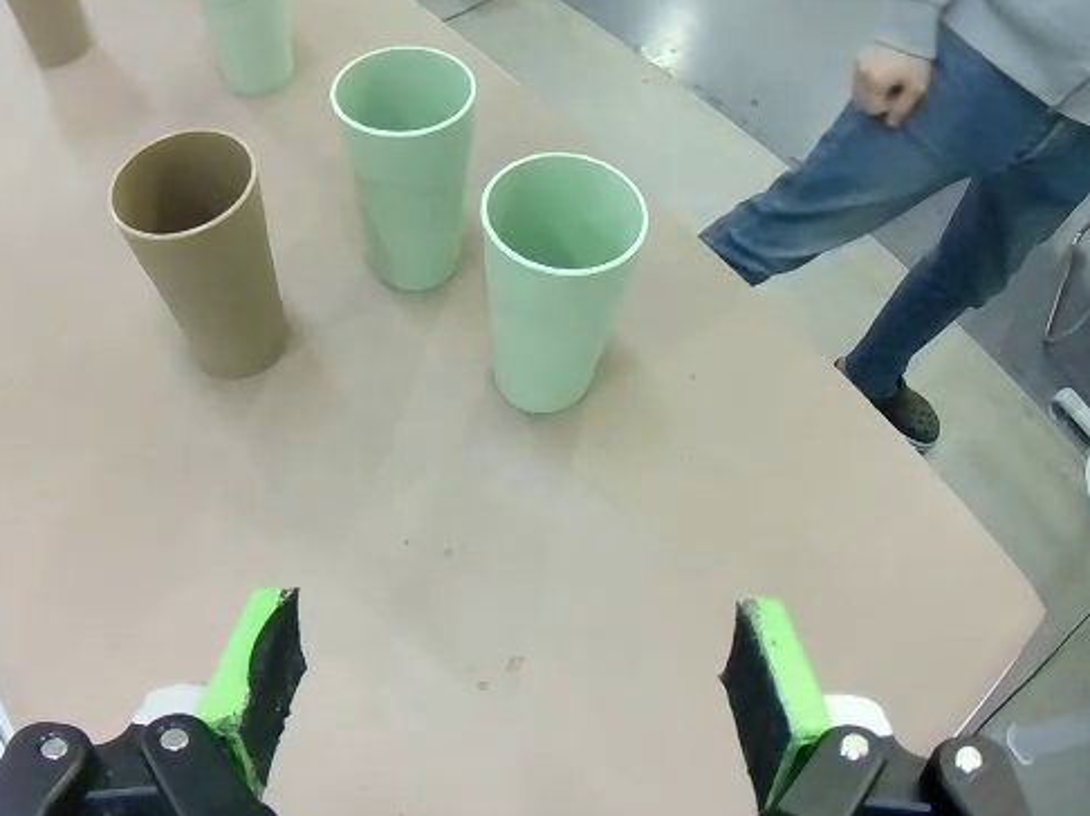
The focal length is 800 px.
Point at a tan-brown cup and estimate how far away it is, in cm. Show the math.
Position in the image: (185, 196)
Edge pixels: (143, 268), (267, 244)
Apparent span = sqrt((267 - 143)^2 + (268 - 244)^2) = 126 px
True span: about 7.3 cm
Depth = focal length * true span / apparent span = 800 * 7.3 / 126 = 46.3 cm
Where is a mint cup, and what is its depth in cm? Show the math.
Position in the image: (564, 218)
Edge pixels: (487, 282), (629, 282)
Apparent span = 629 - 487 = 142 px
True span: about 7.5 cm
Depth = focal length * true span / apparent span = 800 * 7.5 / 142 = 42.3 cm
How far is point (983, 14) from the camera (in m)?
0.67
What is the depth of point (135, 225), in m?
0.45
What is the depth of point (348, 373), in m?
0.55
